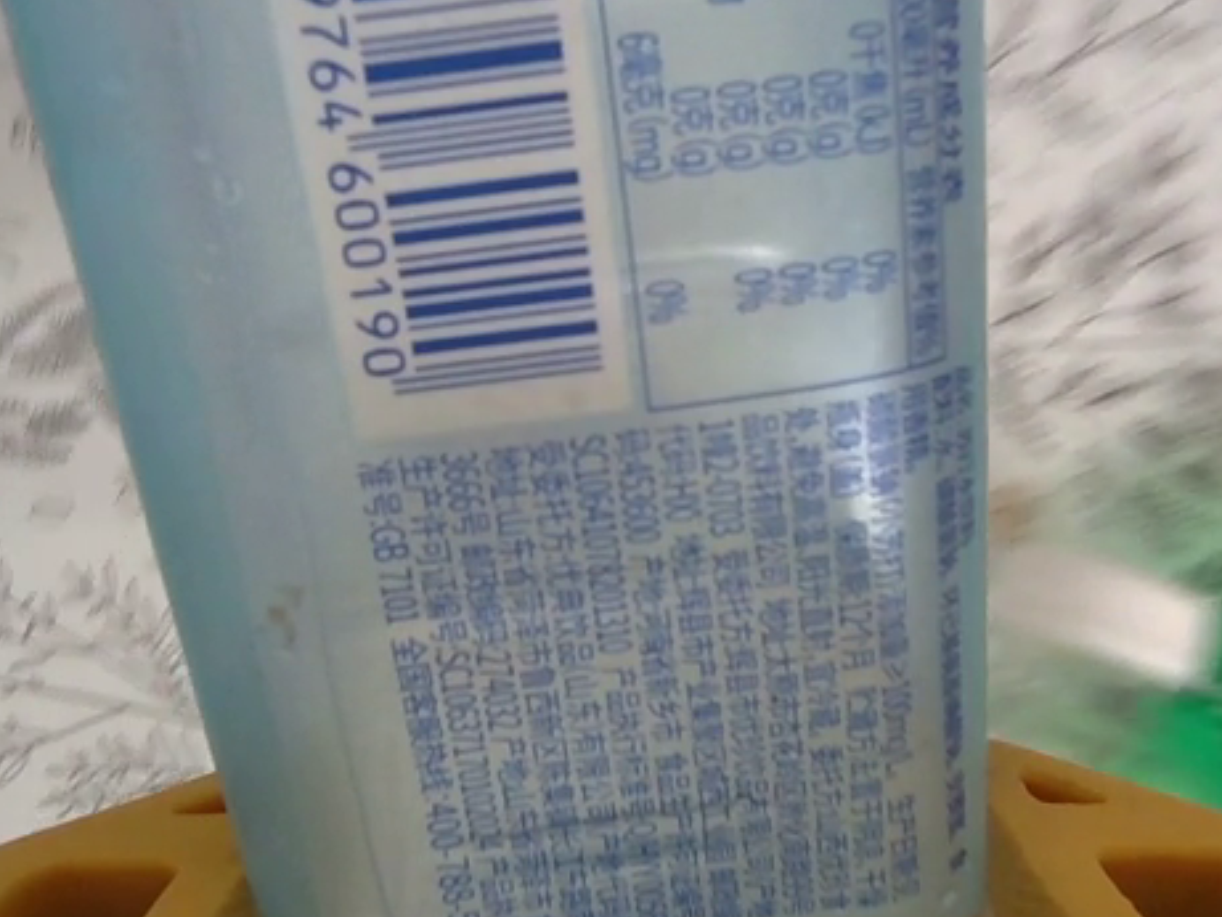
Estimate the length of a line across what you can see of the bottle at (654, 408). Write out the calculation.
Physical size: about 5.0 cm
Edge pixels: (119, 412), (981, 406)
Apparent size = sqrt((981 - 119)^2 + (412 - 406)^2) = 862 px
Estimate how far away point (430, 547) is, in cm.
5.8
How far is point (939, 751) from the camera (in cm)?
6.4
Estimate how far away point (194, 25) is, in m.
0.051
